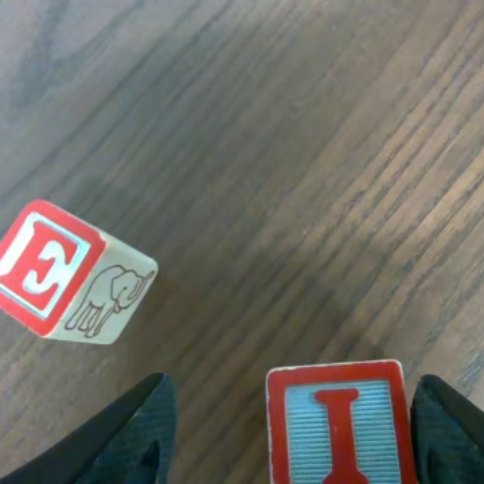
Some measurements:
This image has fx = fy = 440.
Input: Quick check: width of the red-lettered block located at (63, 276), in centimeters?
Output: ~2.9cm
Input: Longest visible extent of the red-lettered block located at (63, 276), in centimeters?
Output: ~4.1cm
